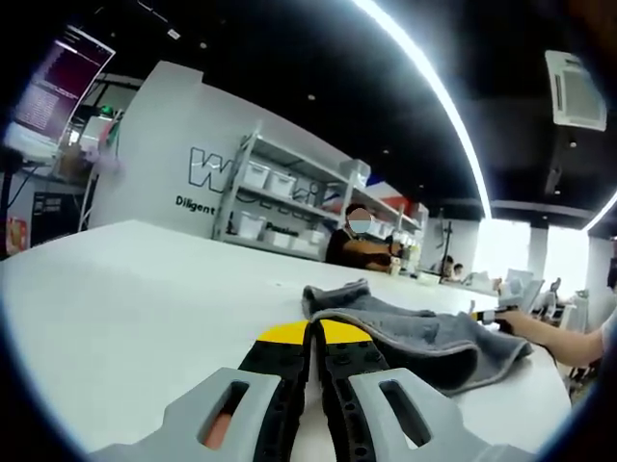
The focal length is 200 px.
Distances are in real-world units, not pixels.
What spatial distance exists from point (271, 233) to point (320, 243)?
0.68 metres

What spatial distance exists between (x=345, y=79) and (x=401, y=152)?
175.9 cm

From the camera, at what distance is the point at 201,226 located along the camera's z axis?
233.8cm

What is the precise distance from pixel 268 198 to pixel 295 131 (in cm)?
121.4

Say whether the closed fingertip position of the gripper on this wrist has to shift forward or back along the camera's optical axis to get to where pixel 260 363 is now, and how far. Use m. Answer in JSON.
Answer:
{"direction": "back", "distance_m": 0.046}

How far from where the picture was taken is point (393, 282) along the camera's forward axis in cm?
110.2

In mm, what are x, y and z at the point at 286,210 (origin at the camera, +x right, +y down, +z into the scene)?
(-378, -306, 3036)

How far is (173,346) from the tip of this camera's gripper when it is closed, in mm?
128

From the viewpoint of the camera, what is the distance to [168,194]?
6.646 feet

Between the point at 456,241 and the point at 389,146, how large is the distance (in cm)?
419.9

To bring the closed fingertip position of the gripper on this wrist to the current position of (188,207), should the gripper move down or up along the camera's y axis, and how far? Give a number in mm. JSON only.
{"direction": "up", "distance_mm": 342}

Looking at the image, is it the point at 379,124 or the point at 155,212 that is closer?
the point at 155,212

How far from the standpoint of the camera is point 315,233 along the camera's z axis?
2704 mm

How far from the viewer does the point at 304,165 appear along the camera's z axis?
262.9 centimetres

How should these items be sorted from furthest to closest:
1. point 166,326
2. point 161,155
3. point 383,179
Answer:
1. point 383,179
2. point 161,155
3. point 166,326

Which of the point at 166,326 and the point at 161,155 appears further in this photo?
the point at 161,155

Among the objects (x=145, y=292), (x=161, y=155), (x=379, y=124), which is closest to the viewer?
(x=145, y=292)

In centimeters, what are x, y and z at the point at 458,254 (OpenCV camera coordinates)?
(447.4, 72.8, 508.0)

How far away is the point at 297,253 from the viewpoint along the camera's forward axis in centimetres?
251.1

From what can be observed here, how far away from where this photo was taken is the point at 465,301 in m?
0.78

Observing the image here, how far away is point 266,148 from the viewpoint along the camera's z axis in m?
2.31

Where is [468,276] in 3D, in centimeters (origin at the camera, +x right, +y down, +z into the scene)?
(284.1, 83.8, 287.1)

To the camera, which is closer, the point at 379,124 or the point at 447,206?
the point at 379,124

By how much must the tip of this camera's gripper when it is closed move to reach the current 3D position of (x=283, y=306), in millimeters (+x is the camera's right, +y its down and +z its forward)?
(-46, 80, 209)

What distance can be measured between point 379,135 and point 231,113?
2.23m

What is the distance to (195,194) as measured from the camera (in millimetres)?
2240
